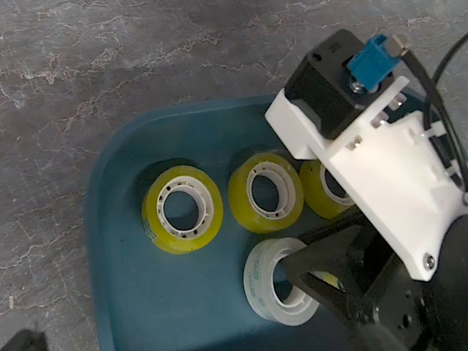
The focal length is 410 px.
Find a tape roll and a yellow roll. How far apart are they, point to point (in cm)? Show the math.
Tape roll: pixel (267, 166), depth ≈ 27.9 cm
Yellow roll: pixel (316, 188), depth ≈ 28.6 cm
Difference across the image ≈ 3.8 cm
Depth difference = 28.6 − 27.9 = 0.7 cm
Straight-line distance = √(difference across the image² + depth difference²) = √(3.8² + 0.7²) = 3.9 cm
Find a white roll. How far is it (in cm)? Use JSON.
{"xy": [292, 313], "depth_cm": 24.7}
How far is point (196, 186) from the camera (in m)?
0.260
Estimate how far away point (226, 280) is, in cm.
25.8
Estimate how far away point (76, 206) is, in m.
0.250
